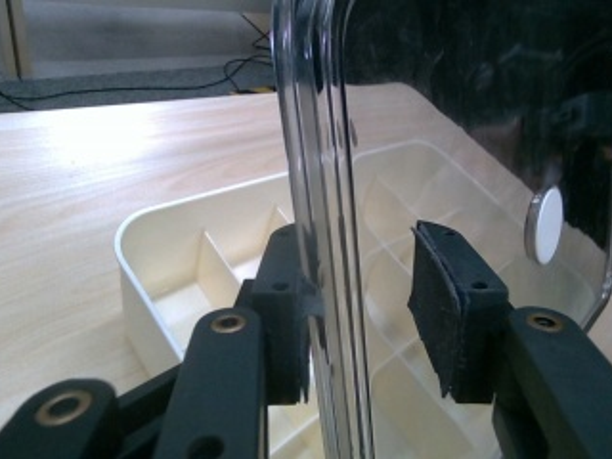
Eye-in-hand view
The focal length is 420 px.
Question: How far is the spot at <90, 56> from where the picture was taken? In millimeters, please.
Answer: That's 1479 mm.

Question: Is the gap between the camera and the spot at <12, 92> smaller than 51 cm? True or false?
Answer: False

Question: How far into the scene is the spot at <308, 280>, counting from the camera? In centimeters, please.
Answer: It's 8.3 cm away.

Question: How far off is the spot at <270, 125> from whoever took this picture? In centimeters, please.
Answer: Around 44.3 cm.

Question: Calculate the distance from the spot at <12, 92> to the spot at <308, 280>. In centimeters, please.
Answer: It comes to 150.4 cm.

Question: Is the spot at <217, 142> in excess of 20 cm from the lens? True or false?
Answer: True

